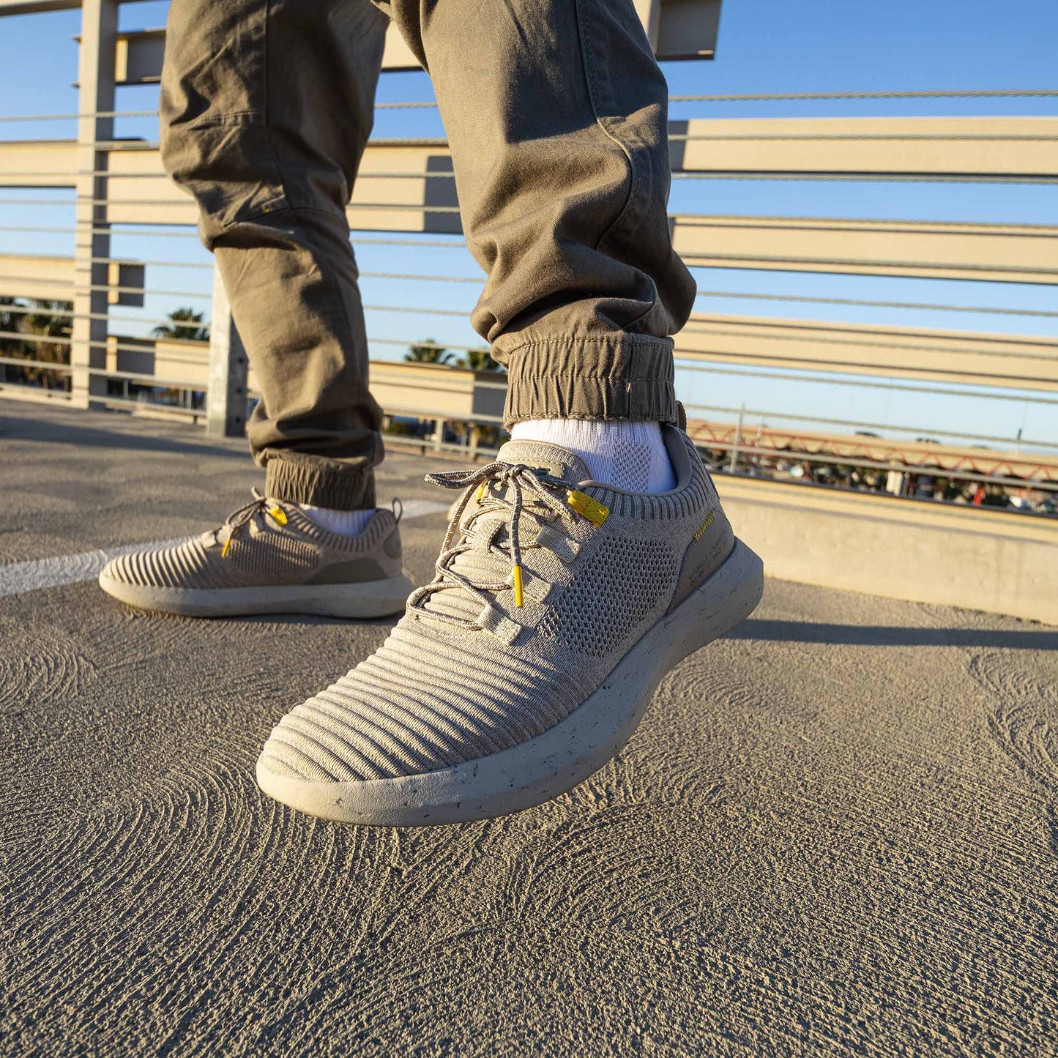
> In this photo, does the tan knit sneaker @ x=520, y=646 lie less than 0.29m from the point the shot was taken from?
No
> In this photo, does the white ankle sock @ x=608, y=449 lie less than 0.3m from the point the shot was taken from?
No
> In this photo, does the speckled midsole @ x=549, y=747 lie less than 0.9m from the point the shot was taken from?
Yes
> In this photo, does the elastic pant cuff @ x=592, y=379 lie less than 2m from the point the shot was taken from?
Yes
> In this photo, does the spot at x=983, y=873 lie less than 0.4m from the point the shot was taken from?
No
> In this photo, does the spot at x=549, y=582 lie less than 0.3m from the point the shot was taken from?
No
